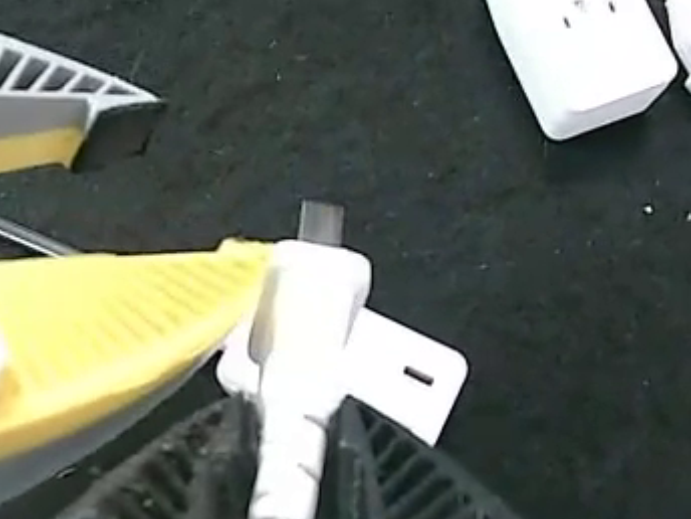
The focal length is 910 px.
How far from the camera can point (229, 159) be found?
214 millimetres

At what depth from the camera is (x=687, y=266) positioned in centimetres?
21.4

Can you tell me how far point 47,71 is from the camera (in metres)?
0.132

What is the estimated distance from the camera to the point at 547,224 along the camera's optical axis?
0.215 metres

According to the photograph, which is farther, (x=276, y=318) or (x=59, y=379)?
(x=276, y=318)

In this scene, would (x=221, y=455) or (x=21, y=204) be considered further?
(x=21, y=204)

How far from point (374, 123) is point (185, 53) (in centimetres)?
4.8

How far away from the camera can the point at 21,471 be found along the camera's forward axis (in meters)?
0.100

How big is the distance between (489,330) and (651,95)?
0.064 metres

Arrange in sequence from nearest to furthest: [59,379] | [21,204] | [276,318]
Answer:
1. [59,379]
2. [276,318]
3. [21,204]

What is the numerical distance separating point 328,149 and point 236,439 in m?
0.111

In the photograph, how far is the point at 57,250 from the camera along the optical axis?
20.7cm

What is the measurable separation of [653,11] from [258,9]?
9.4 cm

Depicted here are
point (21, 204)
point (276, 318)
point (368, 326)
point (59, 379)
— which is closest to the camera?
point (59, 379)

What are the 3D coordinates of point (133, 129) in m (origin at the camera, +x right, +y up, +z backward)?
(-0.033, 0.020, -0.141)

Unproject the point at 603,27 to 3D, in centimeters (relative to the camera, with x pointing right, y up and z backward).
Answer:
(5.7, 5.1, -20.6)

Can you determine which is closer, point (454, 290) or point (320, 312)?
point (320, 312)

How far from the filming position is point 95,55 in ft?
0.719

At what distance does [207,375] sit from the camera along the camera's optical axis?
20.3 centimetres

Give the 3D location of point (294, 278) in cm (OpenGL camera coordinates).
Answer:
(-0.7, -0.3, -13.0)

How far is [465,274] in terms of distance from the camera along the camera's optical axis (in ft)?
0.692

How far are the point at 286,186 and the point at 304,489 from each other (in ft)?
0.345
